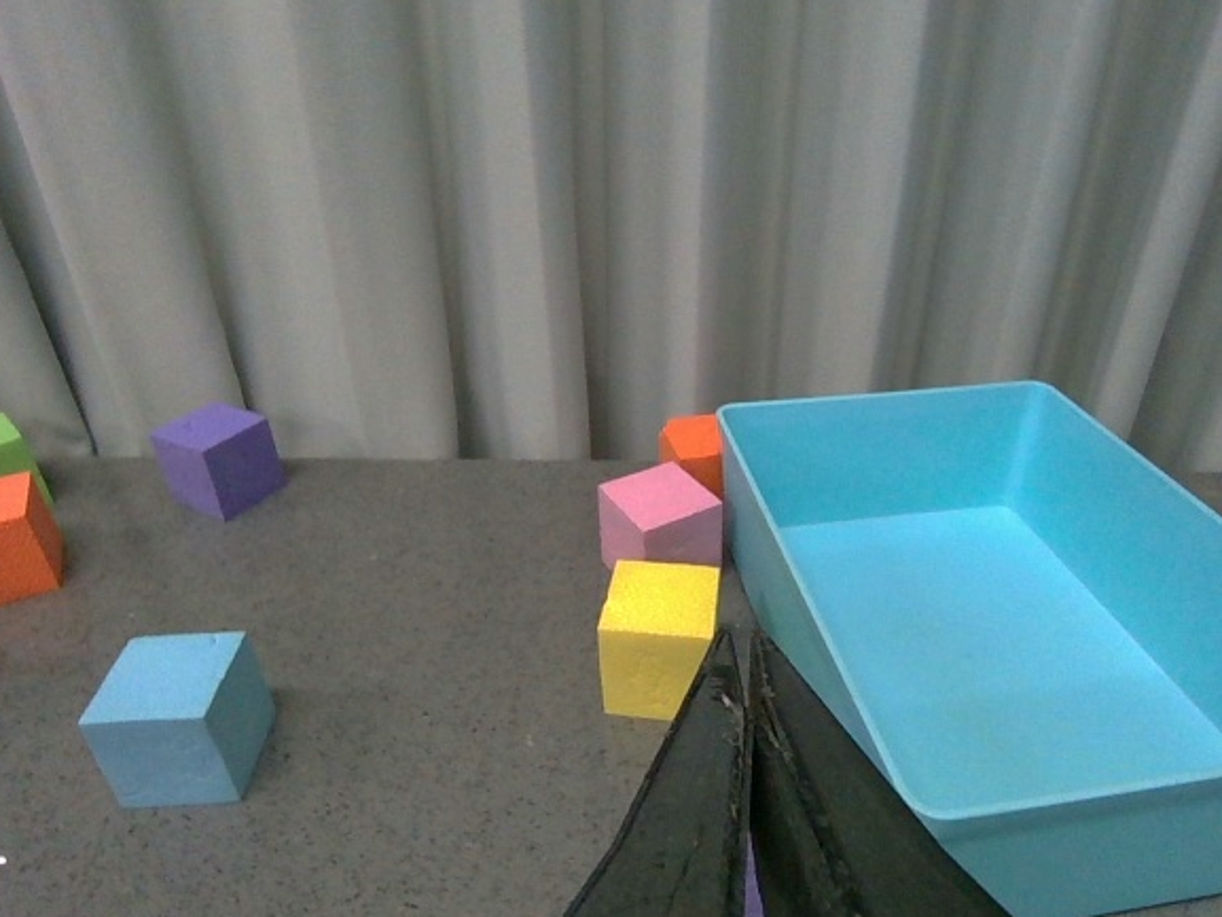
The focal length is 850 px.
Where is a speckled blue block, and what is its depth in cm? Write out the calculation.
Location: (174, 723)
Edge pixels: (81, 724), (272, 716)
Size in the image = √((272 − 81)² + (724 − 716)²) = 191 px
Actual size ≈ 8.9 cm
Distance from the camera = focal length × actual size / size in the image = 850 × 8.9 / 191 = 39.6 cm
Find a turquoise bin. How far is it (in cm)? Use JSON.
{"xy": [1079, 670], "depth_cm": 48.5}
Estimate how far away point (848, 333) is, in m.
0.661
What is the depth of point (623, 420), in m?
0.735
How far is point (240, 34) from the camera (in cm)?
54.8
